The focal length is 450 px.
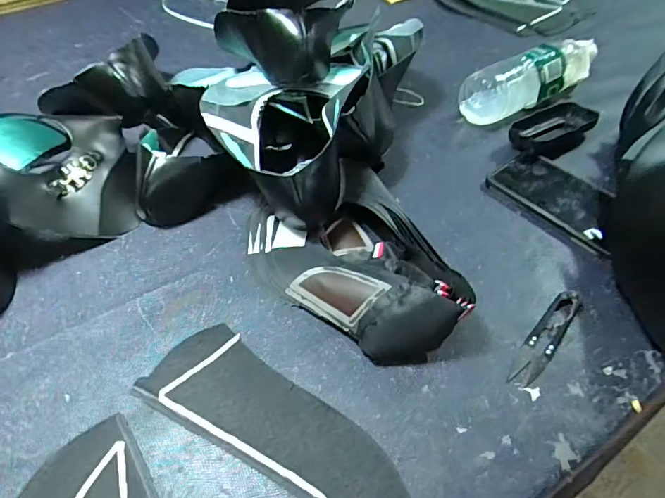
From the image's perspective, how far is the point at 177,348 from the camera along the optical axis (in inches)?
14.61

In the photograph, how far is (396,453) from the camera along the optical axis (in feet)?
1.037

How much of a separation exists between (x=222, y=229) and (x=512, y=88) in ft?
1.280

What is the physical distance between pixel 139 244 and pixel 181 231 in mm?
42

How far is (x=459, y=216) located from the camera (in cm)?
47.0

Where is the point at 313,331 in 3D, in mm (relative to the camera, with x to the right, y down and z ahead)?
(-16, 70, 381)

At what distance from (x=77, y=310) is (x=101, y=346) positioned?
49 mm

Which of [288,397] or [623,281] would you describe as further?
[623,281]

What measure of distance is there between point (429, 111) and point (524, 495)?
46.1 cm

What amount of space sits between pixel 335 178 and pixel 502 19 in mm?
573

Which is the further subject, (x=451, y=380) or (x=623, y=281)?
(x=623, y=281)

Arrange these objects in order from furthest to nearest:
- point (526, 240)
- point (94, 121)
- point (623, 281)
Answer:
1. point (94, 121)
2. point (526, 240)
3. point (623, 281)

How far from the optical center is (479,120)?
560mm

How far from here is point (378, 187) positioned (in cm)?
45.0

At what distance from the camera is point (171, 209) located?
0.456 meters

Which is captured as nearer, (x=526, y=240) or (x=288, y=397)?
(x=288, y=397)

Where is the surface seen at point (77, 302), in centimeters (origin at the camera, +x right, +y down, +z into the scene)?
(-22.8, 4.8, 40.4)

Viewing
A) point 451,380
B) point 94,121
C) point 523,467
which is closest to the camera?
point 523,467

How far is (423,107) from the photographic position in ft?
2.002

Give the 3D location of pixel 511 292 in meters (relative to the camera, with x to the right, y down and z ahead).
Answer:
(0.161, 0.039, 0.404)

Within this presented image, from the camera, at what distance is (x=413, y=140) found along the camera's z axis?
56.4cm

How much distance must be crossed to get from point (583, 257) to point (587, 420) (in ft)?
0.523

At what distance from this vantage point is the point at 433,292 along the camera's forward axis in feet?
1.091
